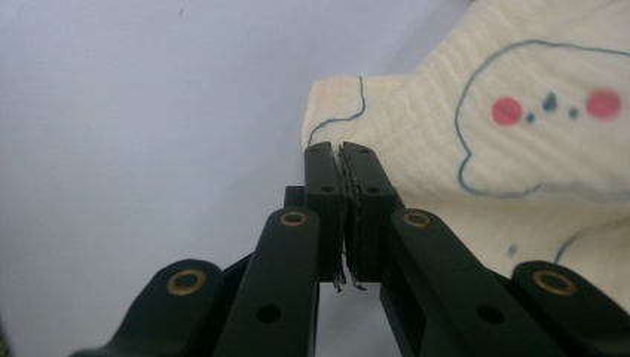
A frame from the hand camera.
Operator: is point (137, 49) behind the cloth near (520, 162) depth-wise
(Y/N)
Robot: Y
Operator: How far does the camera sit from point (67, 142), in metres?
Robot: 0.155 metres
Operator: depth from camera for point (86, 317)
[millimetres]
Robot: 128 millimetres
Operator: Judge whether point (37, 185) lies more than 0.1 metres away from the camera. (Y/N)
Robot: Y
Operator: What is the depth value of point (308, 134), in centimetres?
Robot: 14.1 centimetres
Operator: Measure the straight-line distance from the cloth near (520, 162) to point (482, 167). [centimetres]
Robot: 1.3 centimetres
